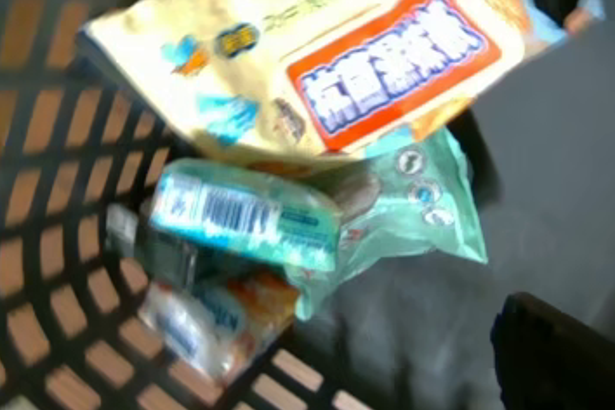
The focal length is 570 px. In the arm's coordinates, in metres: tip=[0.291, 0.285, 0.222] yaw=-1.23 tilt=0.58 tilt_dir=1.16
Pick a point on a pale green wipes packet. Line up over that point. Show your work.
Pale green wipes packet: pixel (398, 193)
Going straight down, the gripper lands at: (396, 180)
Gap right in the picture: about 0.001 m
Gap up in the picture: about -0.007 m
Picture right, in the arm's axes = (cos(yaw), sin(yaw)) = (cos(-1.23), sin(-1.23)) = (0.334, -0.942)
Picture up, in the arm's axes = (-sin(yaw), cos(yaw)) = (0.942, 0.334)
Move = gap right * picture right + gap up * picture up = 0.001 * (0.334, -0.942) + (-0.007) * (0.942, 0.334) = (-0.006, -0.003) m
Goal = tip + move = (0.291, 0.285) + (-0.006, -0.003) = (0.285, 0.282) m
Distance to move = sqrt((-0.006)^2 + (-0.003)^2) = 0.007 m
Lined up already (within 0.02 m)? 0.007 < 0.02, so yes
